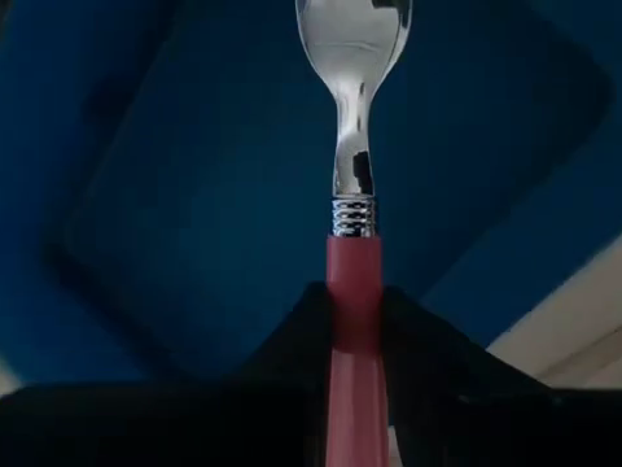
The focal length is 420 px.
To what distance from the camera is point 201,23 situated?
18.7cm

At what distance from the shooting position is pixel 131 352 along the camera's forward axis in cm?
22.4

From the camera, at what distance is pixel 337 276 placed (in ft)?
0.315

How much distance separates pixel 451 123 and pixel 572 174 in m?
0.048

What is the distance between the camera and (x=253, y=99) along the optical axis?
187mm

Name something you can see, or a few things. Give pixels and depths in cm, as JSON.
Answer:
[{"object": "red-handled fork", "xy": [354, 195], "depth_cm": 9.8}]

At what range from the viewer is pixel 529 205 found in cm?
15.9

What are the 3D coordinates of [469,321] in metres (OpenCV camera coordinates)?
(0.054, 0.030, 0.141)

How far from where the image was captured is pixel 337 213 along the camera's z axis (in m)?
0.099

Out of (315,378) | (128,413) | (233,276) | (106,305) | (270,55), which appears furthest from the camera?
(106,305)

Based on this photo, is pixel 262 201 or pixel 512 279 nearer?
pixel 512 279

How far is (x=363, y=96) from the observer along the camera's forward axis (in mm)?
98

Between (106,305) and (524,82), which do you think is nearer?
(524,82)

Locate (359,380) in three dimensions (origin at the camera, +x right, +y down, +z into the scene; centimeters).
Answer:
(1.1, 3.2, 9.0)

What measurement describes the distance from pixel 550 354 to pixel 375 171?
0.347 feet

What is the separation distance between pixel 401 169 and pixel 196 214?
0.101 m

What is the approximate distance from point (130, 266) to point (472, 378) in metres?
0.205

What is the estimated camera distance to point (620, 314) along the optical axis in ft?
0.520
